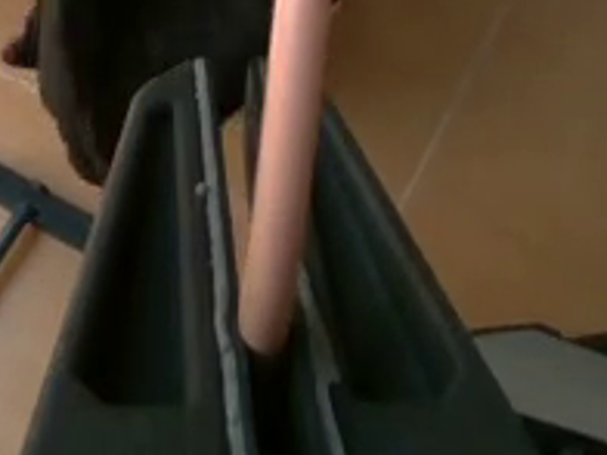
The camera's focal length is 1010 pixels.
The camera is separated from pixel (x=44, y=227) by 113.8 centimetres.
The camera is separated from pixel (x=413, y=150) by 126.0 centimetres.
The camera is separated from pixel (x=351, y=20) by 131.7 centimetres.
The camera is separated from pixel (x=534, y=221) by 125.1 centimetres.
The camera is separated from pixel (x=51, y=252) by 113.6 centimetres.
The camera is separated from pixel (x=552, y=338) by 98.6 centimetres.
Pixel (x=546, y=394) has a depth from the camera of 96.9 centimetres.
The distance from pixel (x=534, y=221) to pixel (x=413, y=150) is 16.3 centimetres.
